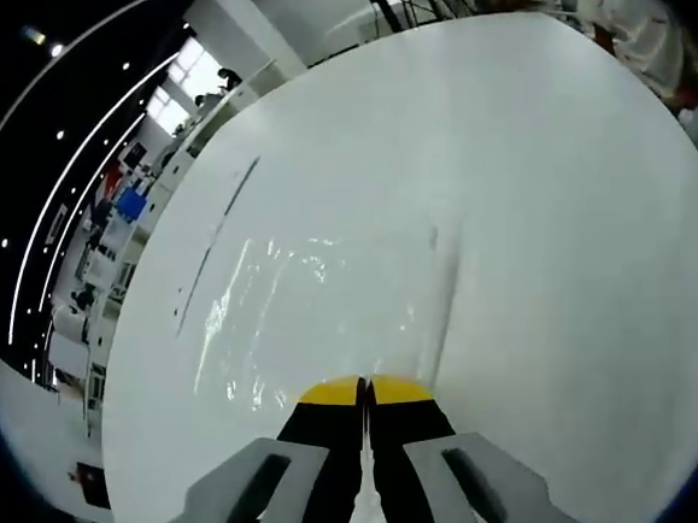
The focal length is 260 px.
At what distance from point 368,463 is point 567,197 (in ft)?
0.649

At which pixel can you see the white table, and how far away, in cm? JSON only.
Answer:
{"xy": [569, 270], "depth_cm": 9.9}

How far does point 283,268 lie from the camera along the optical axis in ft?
0.700

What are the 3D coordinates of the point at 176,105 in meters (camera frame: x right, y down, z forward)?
(-4.165, -3.684, 4.198)

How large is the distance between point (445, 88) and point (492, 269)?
0.736 ft

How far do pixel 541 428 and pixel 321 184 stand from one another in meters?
0.256

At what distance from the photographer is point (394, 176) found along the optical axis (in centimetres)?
19.7

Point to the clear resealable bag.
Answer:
(328, 312)

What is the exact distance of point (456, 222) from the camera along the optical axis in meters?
0.150

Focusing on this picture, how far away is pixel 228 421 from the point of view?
0.168 m

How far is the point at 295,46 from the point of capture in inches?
135.91

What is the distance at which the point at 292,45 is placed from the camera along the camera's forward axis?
340.5 cm

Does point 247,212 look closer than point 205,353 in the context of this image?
No

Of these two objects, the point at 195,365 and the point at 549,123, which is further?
the point at 195,365

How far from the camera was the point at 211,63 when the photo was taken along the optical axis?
341.5cm

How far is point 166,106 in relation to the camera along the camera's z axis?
4.071 metres

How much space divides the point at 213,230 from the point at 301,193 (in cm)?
17.5

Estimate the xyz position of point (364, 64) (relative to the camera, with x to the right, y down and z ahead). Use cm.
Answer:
(2.6, -38.5, 39.1)

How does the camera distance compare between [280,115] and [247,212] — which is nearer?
[247,212]
